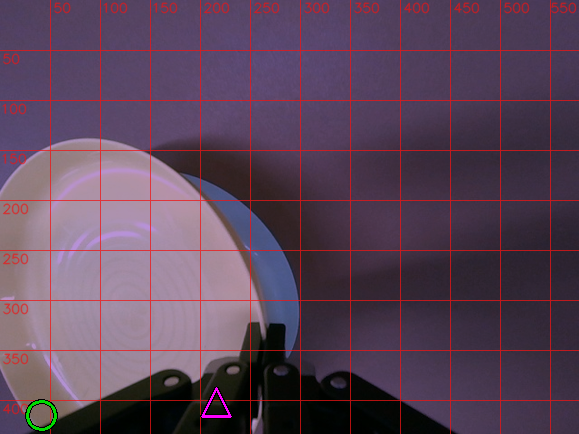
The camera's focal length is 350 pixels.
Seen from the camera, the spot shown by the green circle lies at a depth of 8.2 inches.
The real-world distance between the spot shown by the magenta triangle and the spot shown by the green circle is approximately 7.2 inches.
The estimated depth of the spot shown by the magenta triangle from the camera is 3.8 inches.
